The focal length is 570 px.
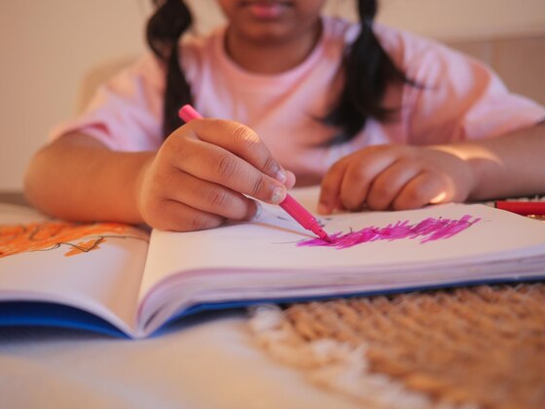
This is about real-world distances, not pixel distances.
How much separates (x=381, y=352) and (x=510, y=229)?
6.0 inches

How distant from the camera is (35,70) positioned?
151 centimetres

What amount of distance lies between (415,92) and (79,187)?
1.59 ft

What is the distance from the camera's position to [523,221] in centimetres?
34

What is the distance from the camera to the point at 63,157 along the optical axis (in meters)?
0.63

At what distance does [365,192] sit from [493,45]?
0.78m

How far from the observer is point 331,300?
0.28 m

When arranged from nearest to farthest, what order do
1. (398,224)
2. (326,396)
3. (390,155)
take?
(326,396) → (398,224) → (390,155)

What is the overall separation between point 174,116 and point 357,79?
27cm

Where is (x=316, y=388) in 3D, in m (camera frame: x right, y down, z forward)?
(0.02, 0.07, 0.21)

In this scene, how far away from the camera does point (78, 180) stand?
1.89 ft

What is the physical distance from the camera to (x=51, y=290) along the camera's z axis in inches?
10.3

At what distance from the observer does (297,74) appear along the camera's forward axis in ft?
2.81

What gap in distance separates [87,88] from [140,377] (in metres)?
1.02

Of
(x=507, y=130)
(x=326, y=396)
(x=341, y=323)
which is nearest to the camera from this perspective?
(x=326, y=396)

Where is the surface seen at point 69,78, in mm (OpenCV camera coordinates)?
(-542, -334, 1523)

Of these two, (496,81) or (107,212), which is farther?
(496,81)

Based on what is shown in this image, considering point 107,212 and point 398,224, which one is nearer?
point 398,224

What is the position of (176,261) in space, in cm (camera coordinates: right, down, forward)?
(-5, 3, 29)

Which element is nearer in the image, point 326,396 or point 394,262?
point 326,396

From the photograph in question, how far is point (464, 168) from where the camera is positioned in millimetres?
526

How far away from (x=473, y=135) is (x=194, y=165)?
0.47 metres

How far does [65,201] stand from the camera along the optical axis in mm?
588
